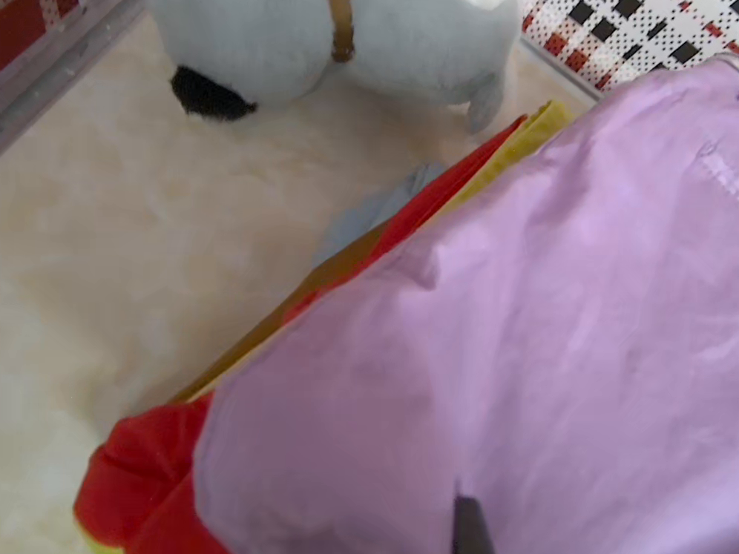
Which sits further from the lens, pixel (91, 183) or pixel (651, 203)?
pixel (91, 183)

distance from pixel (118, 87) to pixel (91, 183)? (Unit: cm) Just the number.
6.3

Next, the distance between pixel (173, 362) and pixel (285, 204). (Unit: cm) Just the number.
11.2

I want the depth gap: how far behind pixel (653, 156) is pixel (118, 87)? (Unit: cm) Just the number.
14.5

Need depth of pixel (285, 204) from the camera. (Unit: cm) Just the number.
33.7

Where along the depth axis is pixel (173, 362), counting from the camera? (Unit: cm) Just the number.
28.7

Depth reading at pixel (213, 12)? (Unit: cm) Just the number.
28.3

